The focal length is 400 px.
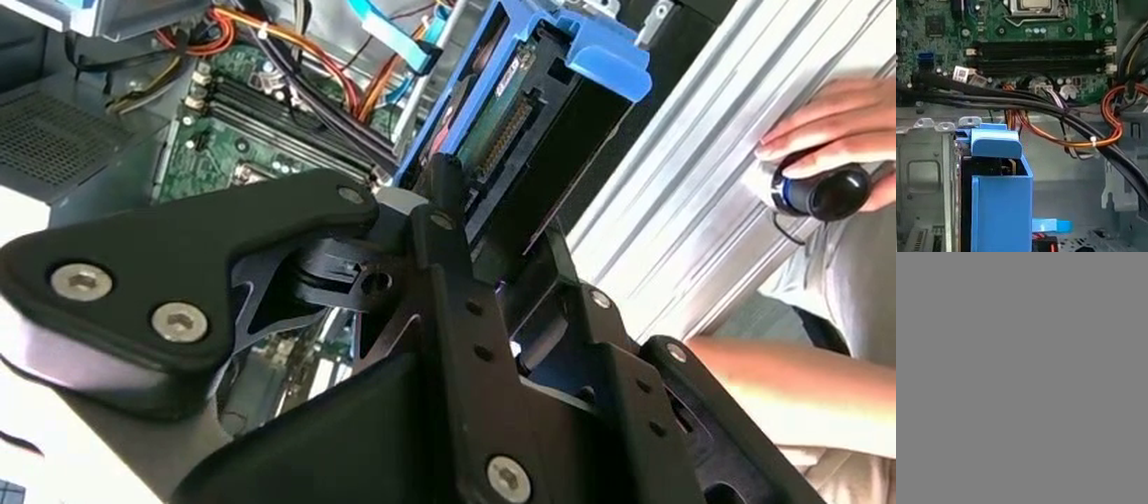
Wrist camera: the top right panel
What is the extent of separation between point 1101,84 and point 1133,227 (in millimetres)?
154

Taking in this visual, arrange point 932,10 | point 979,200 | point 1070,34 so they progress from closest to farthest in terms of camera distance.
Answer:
point 979,200, point 932,10, point 1070,34

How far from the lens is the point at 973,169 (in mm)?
132

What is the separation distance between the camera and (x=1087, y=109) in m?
0.449

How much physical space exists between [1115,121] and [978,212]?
0.298 m

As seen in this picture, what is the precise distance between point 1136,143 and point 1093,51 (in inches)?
4.24

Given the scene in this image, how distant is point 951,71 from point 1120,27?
19.6 centimetres

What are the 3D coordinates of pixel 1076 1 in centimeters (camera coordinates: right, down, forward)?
(5.9, -13.6, 44.4)

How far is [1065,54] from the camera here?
0.441m

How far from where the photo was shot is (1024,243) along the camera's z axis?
130 millimetres

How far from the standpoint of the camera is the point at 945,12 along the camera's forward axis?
418 millimetres

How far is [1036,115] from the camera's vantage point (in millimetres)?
453

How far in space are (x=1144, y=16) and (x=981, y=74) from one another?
0.612 feet

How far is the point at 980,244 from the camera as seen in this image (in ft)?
0.418

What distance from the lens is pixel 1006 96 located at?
0.366 metres

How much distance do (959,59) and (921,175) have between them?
134 millimetres

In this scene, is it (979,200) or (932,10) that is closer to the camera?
(979,200)

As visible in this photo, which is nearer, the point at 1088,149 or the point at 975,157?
the point at 975,157

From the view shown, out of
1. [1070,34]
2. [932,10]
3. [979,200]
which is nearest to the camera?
[979,200]

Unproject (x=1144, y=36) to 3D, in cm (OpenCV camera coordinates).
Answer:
(12.8, -9.4, 43.9)

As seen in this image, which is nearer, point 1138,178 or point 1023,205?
point 1023,205

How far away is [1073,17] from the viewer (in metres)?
0.443

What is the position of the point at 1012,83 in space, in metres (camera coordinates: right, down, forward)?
(-0.011, -0.046, 0.428)
